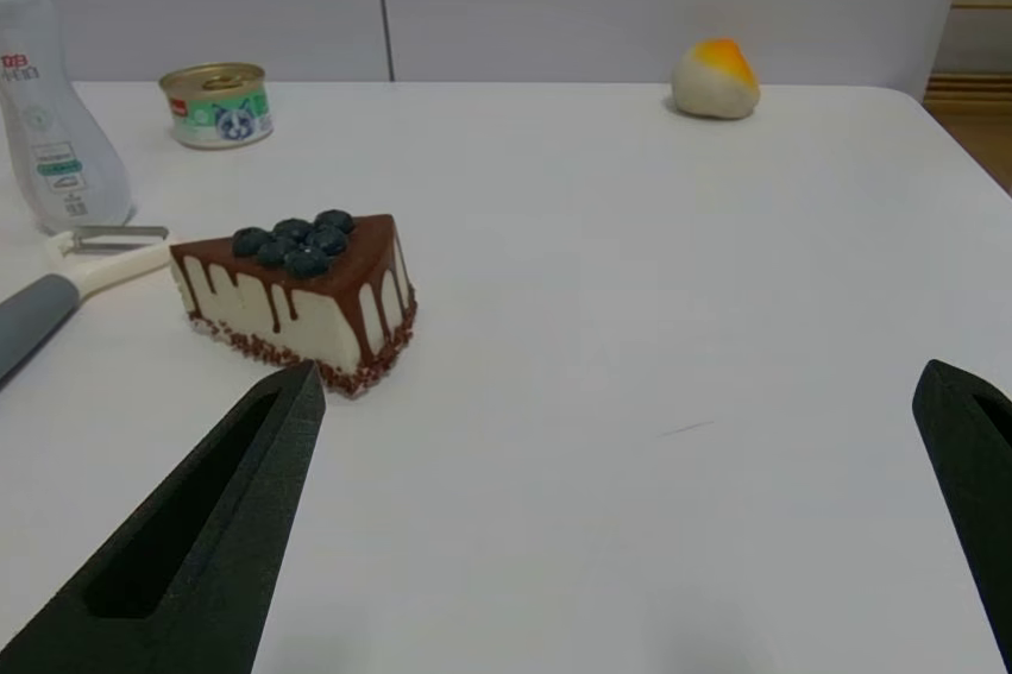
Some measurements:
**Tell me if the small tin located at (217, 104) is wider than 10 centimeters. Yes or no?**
no

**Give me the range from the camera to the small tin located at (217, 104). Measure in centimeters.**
about 51.8 centimeters

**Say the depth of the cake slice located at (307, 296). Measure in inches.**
about 11.6 inches

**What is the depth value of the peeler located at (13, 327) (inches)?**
about 13.2 inches

